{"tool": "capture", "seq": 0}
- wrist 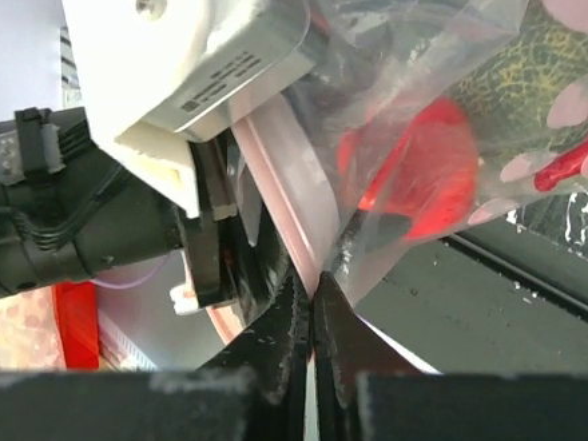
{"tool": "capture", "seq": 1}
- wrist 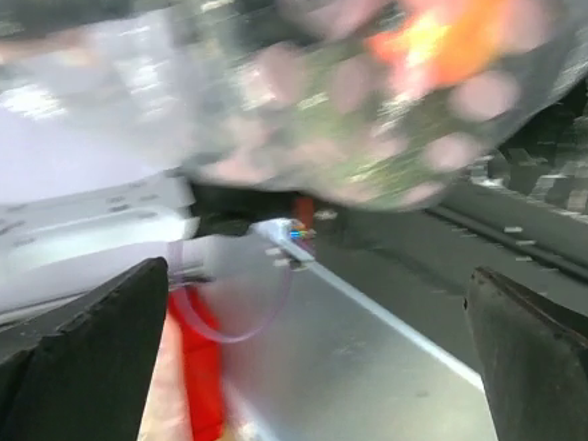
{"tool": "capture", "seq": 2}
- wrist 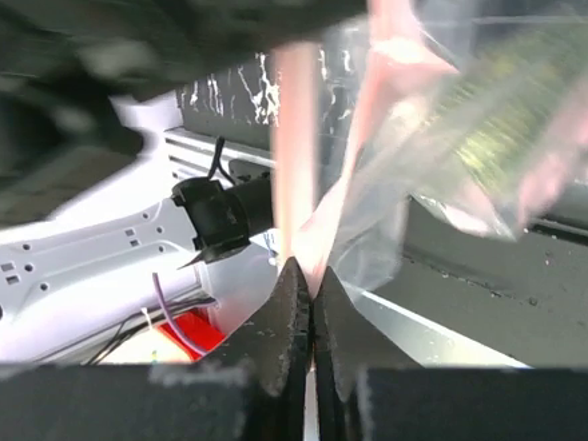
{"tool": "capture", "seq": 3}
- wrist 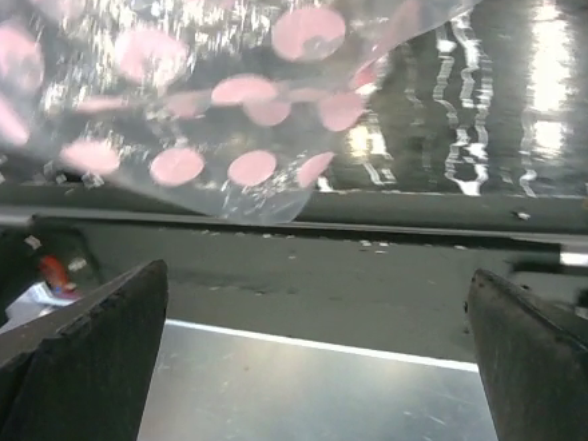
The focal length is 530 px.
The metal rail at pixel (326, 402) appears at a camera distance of 54.8 cm.
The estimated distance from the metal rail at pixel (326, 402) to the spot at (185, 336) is 16.8 cm.
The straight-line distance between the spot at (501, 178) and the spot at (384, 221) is 9.5 cm.
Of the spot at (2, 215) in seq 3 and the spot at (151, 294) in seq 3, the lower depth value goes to the spot at (151, 294) in seq 3.
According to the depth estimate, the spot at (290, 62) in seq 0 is 10.4 cm from the camera.
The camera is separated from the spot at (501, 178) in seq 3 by 33.3 cm.
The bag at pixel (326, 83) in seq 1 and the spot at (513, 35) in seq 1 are 8.6 cm apart.
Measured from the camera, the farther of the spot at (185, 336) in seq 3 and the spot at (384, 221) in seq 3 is the spot at (185, 336) in seq 3.
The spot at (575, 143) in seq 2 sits 31.5 cm from the camera.
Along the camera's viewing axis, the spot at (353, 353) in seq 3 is 48.5 cm out.
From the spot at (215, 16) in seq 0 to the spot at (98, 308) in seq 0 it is 94.7 cm.
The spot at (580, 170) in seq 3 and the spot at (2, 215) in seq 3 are 56.2 cm apart.
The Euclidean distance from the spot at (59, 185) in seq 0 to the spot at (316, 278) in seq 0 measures 9.2 cm.
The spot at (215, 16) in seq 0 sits 9.5 cm from the camera.
